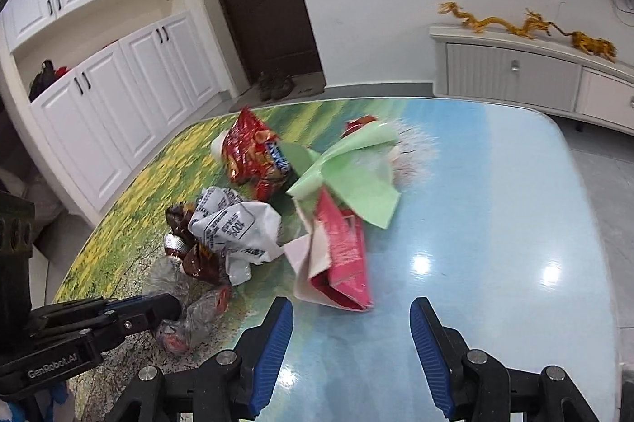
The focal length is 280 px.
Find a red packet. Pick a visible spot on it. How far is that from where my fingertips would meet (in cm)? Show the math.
Where the fingertips would meet: at (353, 310), depth ≈ 12.9 cm
Red packet: at (337, 248), depth ≈ 14.2 cm
Ahead = object depth - fingertip depth = 14.2 - 12.9 = 1.3 cm
Right of the fingertips ≈ -0.8 cm
Down from the fingertips ≈ -2.9 cm
Distance = √(ahead² + right² + down²) = √(1.3² + (-0.8)² + (-2.9)²) = 3.3 cm
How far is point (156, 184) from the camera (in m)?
0.309
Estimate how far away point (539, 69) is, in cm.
75.4
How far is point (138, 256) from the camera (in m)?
0.220
